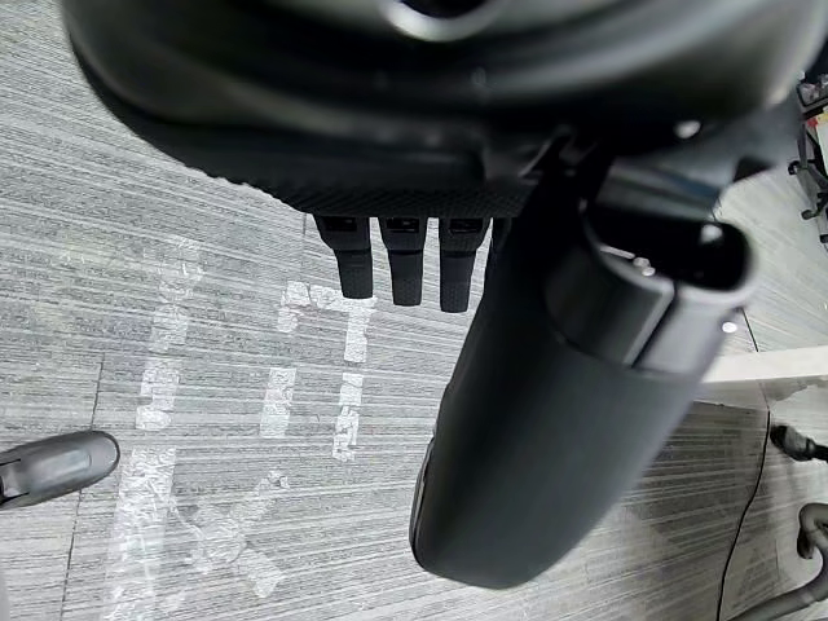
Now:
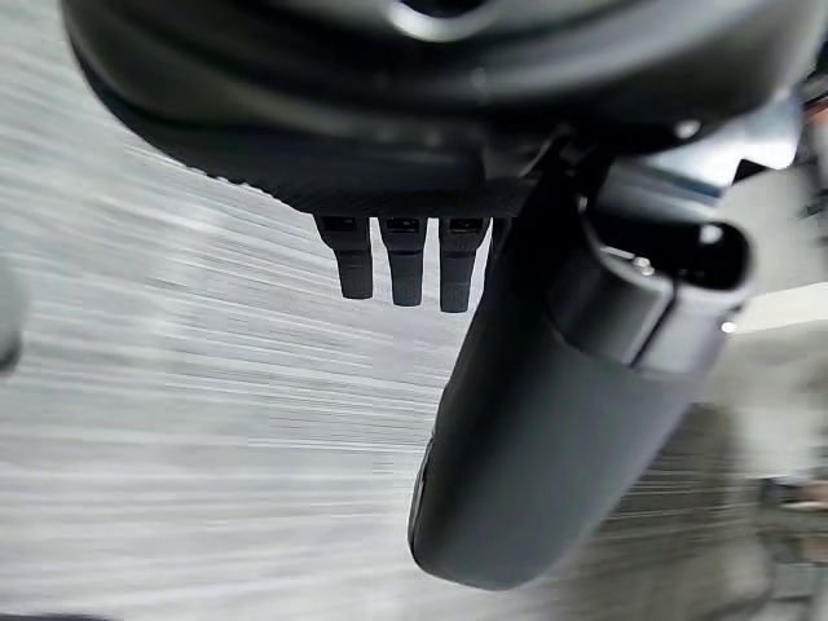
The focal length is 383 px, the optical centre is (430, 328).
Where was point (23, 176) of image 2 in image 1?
[240, 286]
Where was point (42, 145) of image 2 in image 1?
[249, 257]
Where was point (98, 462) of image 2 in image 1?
[310, 509]
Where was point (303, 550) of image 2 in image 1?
hidden
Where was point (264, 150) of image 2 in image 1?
on the gripper
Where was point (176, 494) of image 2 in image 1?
[361, 528]
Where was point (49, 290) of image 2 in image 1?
[268, 377]
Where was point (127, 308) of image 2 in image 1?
[318, 384]
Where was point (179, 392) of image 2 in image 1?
[357, 447]
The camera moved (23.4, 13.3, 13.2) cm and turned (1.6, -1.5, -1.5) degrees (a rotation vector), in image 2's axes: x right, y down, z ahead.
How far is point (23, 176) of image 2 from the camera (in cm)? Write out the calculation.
Same point in image 1: (240, 286)
Lens distortion: too large to triangulate
Depth ≈ 46.8 cm
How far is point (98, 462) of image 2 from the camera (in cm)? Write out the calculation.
Same point in image 1: (310, 509)
Lens distortion: small
Corrected for the turn = (310, 509) rotated by (-1.6, 1.5, 1.5) degrees = (315, 518)
Shift in x = 315 - 98 = 217 px
Pixels from centre = 315 - 430 = -115 px
Depth = (focal length · move right - pixels from centre · move ahead) / shift = (383 · 23.4 - (-115) · 13.2) / 217 = (8962.2 - (-1518)) / 217 = 10480.2 / 217 = 48.3 cm
